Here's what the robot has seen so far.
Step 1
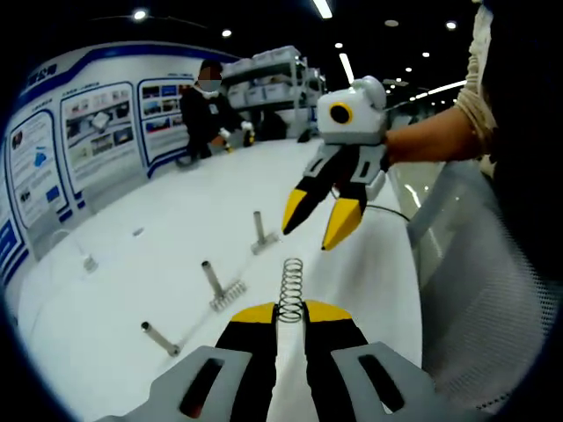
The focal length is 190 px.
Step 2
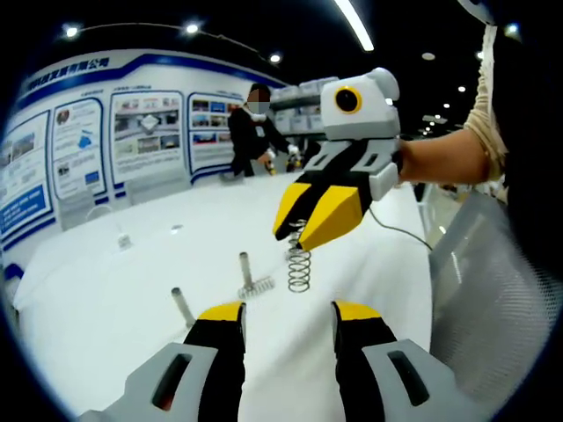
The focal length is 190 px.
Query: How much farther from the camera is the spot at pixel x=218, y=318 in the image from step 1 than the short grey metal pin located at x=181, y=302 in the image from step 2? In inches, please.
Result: 1.1 in
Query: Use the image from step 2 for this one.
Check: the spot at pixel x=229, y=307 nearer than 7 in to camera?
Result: Yes
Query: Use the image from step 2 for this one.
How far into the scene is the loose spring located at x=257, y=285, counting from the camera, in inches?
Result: Around 10.0 in
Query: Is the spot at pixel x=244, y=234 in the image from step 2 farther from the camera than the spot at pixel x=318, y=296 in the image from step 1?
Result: Yes
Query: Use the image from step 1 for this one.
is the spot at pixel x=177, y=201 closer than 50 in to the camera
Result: Yes
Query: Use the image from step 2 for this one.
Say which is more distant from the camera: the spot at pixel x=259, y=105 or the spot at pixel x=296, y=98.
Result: The spot at pixel x=296, y=98
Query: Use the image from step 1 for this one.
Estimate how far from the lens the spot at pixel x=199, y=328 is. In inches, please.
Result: Around 6.8 in
